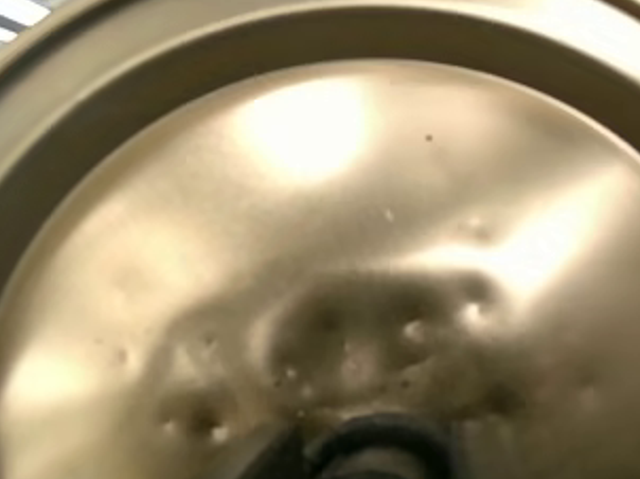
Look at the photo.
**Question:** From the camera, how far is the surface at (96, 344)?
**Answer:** 0.16m.

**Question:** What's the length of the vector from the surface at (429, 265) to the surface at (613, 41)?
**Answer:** 0.05m

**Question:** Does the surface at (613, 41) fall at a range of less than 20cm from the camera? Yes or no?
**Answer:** Yes.

